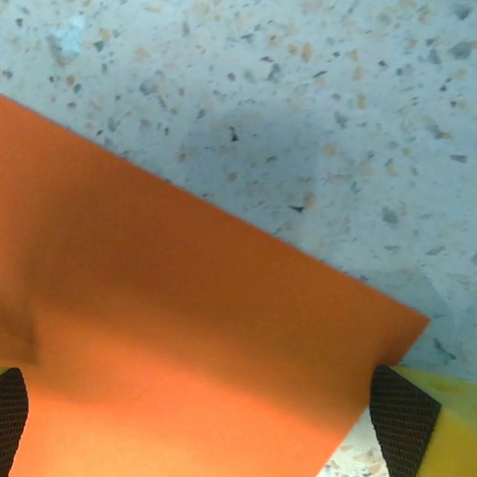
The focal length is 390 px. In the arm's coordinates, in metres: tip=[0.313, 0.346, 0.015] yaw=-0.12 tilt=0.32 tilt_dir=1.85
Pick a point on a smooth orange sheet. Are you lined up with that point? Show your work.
Smooth orange sheet: pixel (184, 345)
Spot straight below the gripper: (199, 375)
Offset right in the image ≈ -0.004 m
Offset up in the image ≈ 0.009 m
Image right, in the arm's axes = (cos(yaw), sin(yaw)) = (cos(-0.12), sin(-0.12)) = (0.993, -0.120)
Image up, in the arm's axes = (-sin(yaw), cos(yaw)) = (0.120, 0.993)
Move = offset right · image right + offset up · image up = -0.004 · (0.993, -0.120) + 0.009 · (0.120, 0.993) = (-0.003, 0.009) m
Target = tip + move = (0.313, 0.346) + (-0.003, 0.009) = (0.310, 0.355) m
Distance to move = √((-0.003)² + 0.009²) = 0.009 m
Lined up (within 0.02 m)? 0.009 < 0.02, so yes
